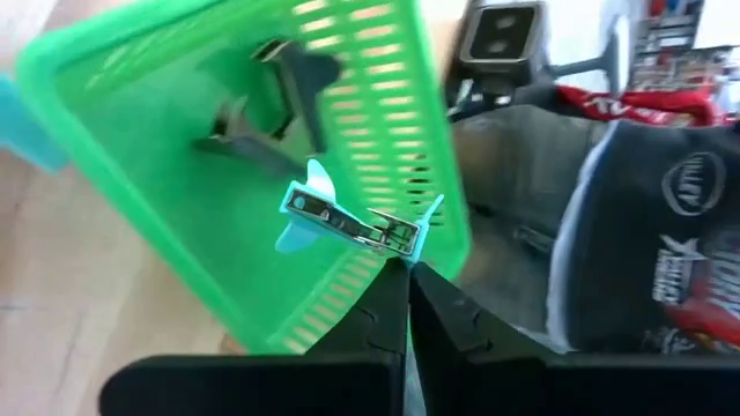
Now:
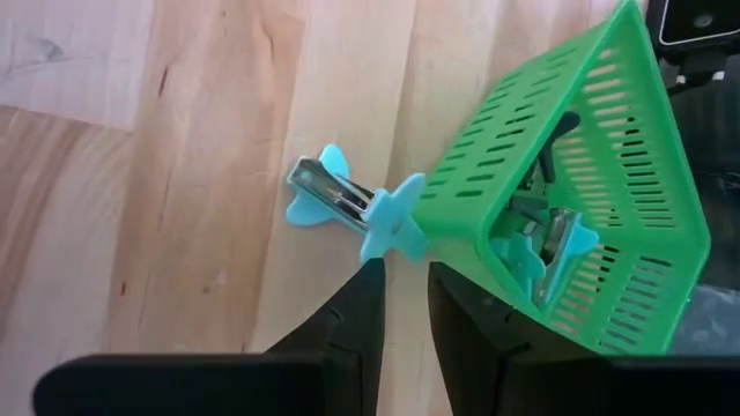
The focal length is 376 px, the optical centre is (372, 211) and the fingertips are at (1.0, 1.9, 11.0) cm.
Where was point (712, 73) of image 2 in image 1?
[499, 96]
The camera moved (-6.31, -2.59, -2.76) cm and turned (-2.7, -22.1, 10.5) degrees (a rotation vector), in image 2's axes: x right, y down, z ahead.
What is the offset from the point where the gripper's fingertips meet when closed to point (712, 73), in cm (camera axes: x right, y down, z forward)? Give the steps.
In image 1: (499, 96)
Lens distortion: small
Without the rotation = (499, 96) rotated by (2.7, 22.1, -10.5) degrees = (665, 4)
Parallax in y = 4 - 73 = -69 px
Pixels from centre = 4 - 211 = -207 px
Depth = (focal length * move down - pixels from centre * move ahead) / parallax = (376 * (-2.59) - (-207) * (-2.76)) / (-69) = (-973.84 - 571.32) / (-69) = -1545.16 / (-69) = 22.4 cm
Right of the camera: about 20.5 cm
Down from the camera: about -8.3 cm
Offset = (right, down, depth) - fingertips = (20.5, -8.3, 22.4) - (1.0, 1.9, 11.0) = (19.5, -10.2, 11.4) cm
If I closed now, would that point be between the fingertips? no
